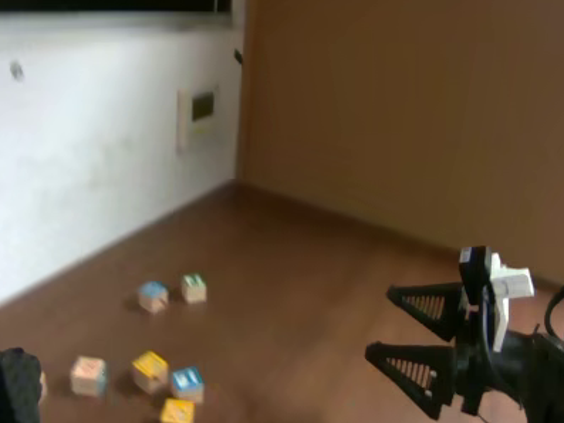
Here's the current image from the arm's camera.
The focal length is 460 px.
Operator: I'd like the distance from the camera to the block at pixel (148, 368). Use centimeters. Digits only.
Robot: 55.9
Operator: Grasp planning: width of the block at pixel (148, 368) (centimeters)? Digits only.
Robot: 4.7
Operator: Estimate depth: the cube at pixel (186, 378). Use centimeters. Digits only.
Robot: 55.2
